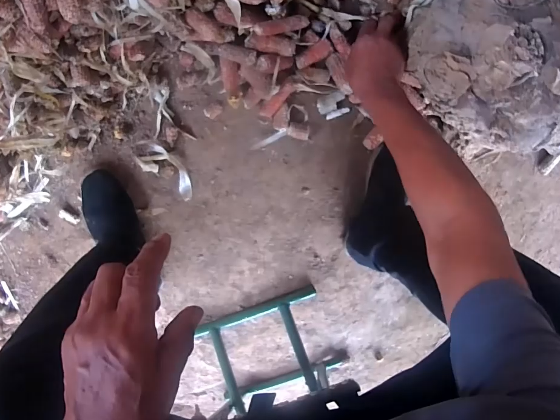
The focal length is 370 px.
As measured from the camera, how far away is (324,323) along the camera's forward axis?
0.82 meters

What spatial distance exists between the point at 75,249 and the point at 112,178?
0.674 ft

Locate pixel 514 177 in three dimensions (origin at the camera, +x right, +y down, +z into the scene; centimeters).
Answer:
(55.7, -7.2, 76.2)

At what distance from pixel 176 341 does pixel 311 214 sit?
19.95 inches

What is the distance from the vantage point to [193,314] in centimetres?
25.9

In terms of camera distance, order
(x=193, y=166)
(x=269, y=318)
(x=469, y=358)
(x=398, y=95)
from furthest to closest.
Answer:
(x=269, y=318), (x=193, y=166), (x=398, y=95), (x=469, y=358)

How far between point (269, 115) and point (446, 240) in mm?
389

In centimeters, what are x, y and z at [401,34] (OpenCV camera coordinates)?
(20.6, -30.0, 56.5)

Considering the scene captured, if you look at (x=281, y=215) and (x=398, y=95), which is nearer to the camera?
(x=398, y=95)

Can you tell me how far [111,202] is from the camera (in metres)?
0.59

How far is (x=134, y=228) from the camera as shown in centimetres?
63.1

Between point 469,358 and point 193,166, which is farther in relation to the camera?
point 193,166

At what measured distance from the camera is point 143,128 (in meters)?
0.62

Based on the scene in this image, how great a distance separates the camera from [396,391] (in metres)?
0.48

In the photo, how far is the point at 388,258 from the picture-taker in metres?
0.60

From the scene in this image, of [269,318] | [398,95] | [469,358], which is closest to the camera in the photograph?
[469,358]

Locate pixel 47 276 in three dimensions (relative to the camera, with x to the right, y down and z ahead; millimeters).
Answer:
(-513, 151, 700)

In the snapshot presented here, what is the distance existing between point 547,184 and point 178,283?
915 millimetres

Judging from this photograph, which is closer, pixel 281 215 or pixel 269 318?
pixel 281 215

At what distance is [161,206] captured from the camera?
2.172ft

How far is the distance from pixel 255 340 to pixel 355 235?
33.5 centimetres

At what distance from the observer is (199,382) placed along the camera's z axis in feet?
2.73

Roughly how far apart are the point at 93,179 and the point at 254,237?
0.32m
